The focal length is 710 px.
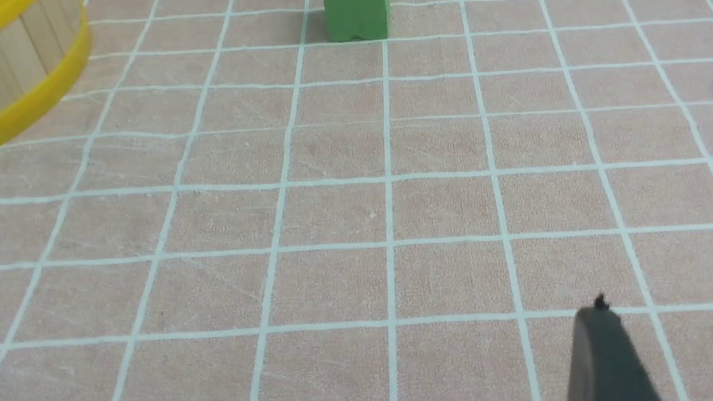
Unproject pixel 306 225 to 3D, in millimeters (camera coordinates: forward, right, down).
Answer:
(308, -22, 11)

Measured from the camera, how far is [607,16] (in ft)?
1.33

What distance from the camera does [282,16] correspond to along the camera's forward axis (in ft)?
1.43

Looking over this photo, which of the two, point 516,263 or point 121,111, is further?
point 121,111

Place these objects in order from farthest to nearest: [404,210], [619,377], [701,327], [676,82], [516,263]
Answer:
[676,82] → [404,210] → [516,263] → [701,327] → [619,377]

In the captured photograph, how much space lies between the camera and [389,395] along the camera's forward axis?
246 mm

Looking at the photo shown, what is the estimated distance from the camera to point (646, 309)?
261 mm

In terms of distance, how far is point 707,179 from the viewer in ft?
1.00

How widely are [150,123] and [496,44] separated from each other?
0.19 metres

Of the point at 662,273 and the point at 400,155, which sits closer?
the point at 662,273

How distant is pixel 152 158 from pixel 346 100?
10.1 cm

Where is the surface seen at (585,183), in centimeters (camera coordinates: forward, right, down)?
(31.0, 10.2, -0.8)

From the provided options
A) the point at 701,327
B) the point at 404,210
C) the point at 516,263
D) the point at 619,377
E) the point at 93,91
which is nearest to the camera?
the point at 619,377

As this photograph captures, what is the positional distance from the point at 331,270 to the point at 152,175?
108 mm

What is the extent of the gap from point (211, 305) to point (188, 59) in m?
0.18

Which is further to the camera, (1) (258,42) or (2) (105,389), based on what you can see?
(1) (258,42)

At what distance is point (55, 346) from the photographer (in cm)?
27.6

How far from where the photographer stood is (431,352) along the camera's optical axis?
0.26 m

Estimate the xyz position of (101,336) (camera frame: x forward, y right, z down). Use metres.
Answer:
(0.277, -0.096, 0.051)

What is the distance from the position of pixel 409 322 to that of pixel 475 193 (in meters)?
0.07

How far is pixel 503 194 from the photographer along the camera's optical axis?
31.0 centimetres

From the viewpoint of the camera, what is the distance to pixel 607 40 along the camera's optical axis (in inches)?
15.30

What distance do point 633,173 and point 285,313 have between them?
0.17 meters
